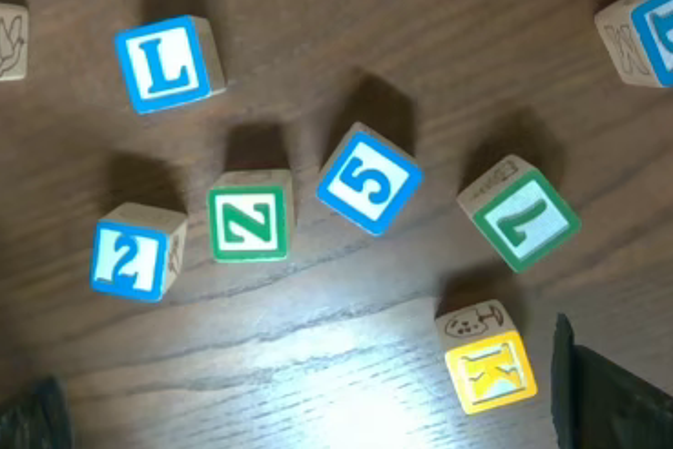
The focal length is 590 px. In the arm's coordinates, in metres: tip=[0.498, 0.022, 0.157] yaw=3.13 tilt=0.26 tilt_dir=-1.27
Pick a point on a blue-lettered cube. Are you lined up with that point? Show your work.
Blue-lettered cube: pixel (371, 177)
Spot straight below the gripper: (328, 208)
Offset right in the image: about 0.017 m
Offset up in the image: about 0.018 m
Image right, in the arm's axes = (cos(yaw), sin(yaw)) = (cos(3.13), sin(3.13)) = (-1.000, 0.012)
Image up, in the arm's axes = (-sin(yaw), cos(yaw)) = (-0.012, -1.000)
Move = offset right * image right + offset up * image up = 0.017 * (-1.000, 0.012) + 0.018 * (-0.012, -1.000) = (-0.017, -0.018) m
Target = tip + move = (0.498, 0.022) + (-0.017, -0.018) = (0.481, 0.004) m
Distance to move = sqrt((-0.017)^2 + (-0.018)^2) = 0.025 m
Lined up (within 0.02 m)? 0.025 >= 0.02, so no
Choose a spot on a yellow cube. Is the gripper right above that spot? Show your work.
Yellow cube: pixel (480, 342)
Spot straight below the gripper: (328, 208)
Offset right in the image: about 0.061 m
Offset up in the image: about -0.046 m
Image right, in the arm's axes = (cos(yaw), sin(yaw)) = (cos(3.13), sin(3.13)) = (-1.000, 0.012)
Image up, in the arm's axes = (-sin(yaw), cos(yaw)) = (-0.012, -1.000)
Move = offset right * image right + offset up * image up = 0.061 * (-1.000, 0.012) + (-0.046) * (-0.012, -1.000) = (-0.060, 0.047) m
Target = tip + move = (0.498, 0.022) + (-0.060, 0.047) = (0.438, 0.069) m
Distance to move = sqrt((-0.060)^2 + 0.047^2) = 0.076 m
Lined up (within 0.02 m)? 0.076 >= 0.02, so no
